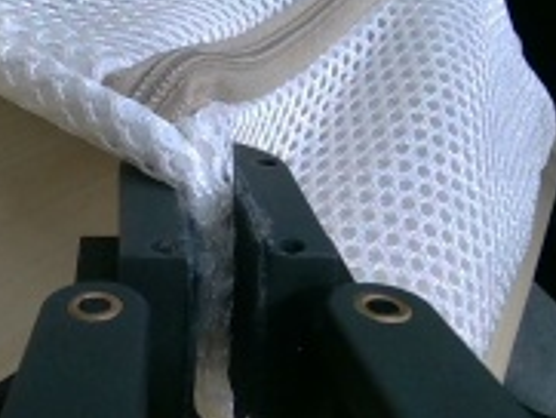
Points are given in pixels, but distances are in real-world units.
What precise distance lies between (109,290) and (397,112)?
0.116 metres

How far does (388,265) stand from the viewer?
144 mm

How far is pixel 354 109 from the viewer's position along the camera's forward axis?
0.174m

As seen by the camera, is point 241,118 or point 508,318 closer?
point 241,118

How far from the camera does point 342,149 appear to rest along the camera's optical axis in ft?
0.546

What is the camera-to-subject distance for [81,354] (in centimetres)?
6.3

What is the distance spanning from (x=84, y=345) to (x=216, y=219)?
0.120 feet

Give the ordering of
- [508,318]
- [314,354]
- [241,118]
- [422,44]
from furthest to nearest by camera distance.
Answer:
1. [508,318]
2. [422,44]
3. [241,118]
4. [314,354]

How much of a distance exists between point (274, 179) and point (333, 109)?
0.077m

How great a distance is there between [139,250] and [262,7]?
113 millimetres

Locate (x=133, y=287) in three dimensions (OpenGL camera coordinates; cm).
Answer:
(-1.7, -0.9, -7.9)

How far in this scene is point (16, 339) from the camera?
0.435 feet

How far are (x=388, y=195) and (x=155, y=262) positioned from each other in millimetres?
87

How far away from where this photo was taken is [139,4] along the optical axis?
0.148 metres

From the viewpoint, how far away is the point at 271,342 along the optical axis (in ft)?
0.274

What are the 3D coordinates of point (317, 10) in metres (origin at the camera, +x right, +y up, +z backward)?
(0.010, 0.053, -0.182)

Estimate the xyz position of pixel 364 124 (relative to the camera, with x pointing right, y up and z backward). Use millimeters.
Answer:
(20, 21, -171)

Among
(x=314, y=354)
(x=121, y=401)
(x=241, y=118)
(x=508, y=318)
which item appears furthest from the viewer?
(x=508, y=318)

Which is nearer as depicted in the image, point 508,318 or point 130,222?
point 130,222

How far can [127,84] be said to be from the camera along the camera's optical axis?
0.364ft

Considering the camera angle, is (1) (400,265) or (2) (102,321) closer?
(2) (102,321)

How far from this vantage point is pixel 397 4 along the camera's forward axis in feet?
0.636

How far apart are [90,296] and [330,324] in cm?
2.6
